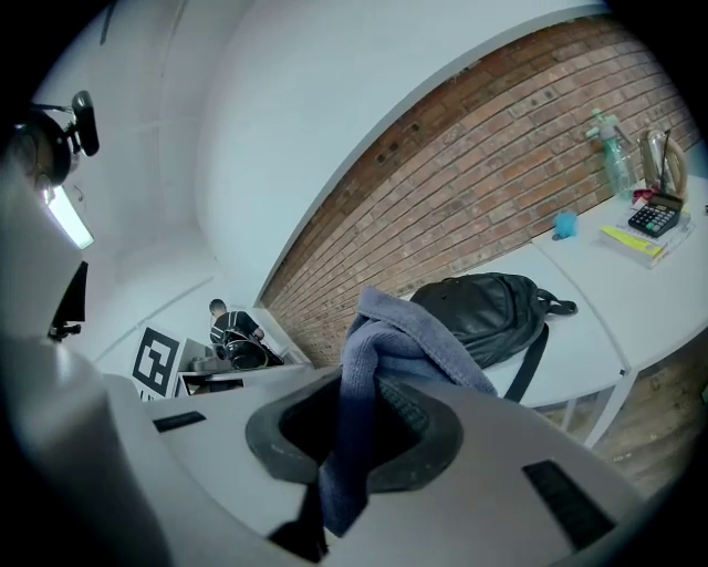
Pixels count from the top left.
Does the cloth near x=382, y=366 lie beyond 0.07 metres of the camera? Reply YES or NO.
YES
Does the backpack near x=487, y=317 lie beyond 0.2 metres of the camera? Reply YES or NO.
YES
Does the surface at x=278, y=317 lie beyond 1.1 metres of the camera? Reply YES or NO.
YES
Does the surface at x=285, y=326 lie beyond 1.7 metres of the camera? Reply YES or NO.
YES
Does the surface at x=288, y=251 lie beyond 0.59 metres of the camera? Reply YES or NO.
YES
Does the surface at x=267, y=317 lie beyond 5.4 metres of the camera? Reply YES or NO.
NO
